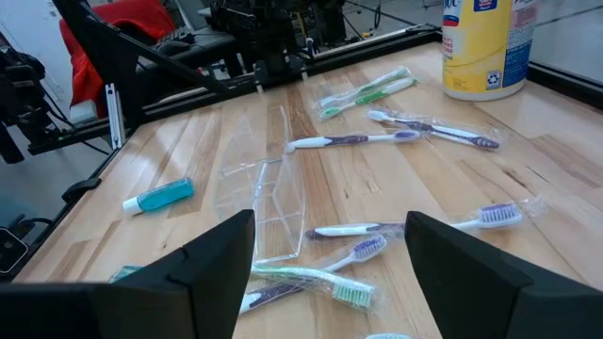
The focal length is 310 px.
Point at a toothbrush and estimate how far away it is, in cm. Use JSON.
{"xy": [464, 137], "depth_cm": 36.2}
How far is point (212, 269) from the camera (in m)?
0.069
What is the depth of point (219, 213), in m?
0.372
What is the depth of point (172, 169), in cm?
49.7
